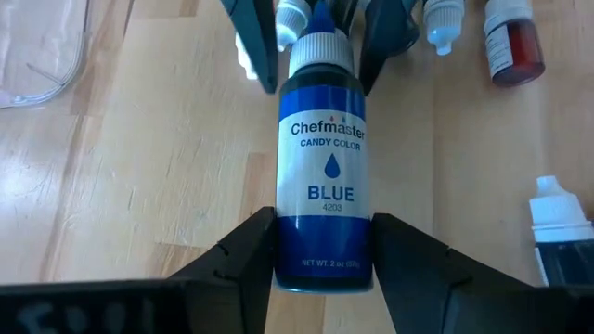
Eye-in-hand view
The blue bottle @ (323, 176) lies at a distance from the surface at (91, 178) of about fourteen centimetres.
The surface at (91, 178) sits sixteen centimetres from the camera.
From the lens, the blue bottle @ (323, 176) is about ten centimetres away.
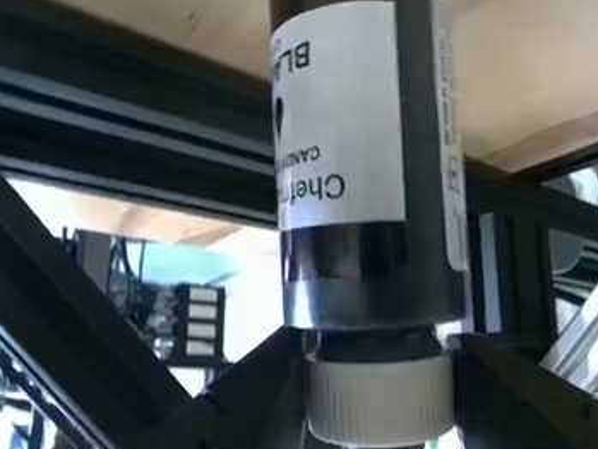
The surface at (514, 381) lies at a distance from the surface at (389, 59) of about five centimetres.
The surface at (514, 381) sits eight centimetres from the camera.
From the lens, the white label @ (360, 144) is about nine centimetres away.
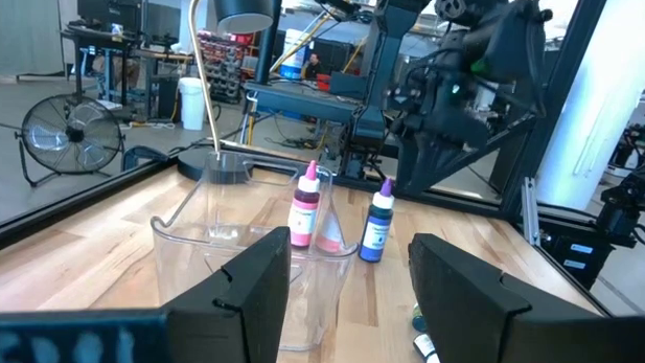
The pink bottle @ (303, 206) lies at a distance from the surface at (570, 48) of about sixty-five centimetres.
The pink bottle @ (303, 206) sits forty-three centimetres from the camera.
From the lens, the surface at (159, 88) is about three hundred fifty-five centimetres away.
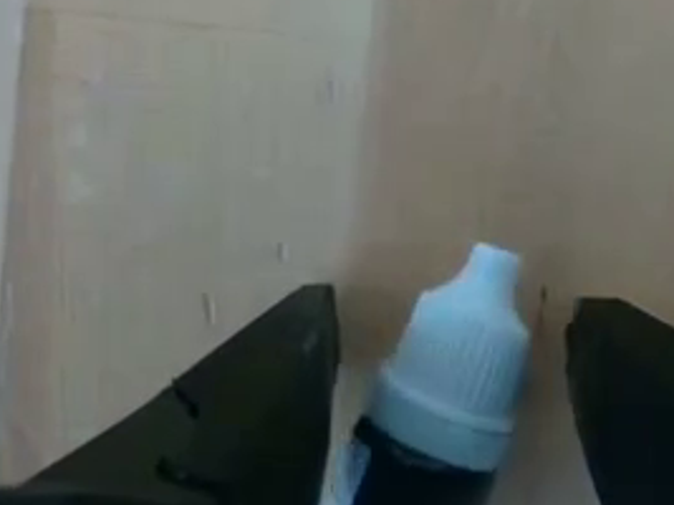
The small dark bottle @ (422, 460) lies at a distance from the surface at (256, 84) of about five centimetres.
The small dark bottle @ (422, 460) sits ten centimetres from the camera.
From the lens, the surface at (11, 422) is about twelve centimetres away.
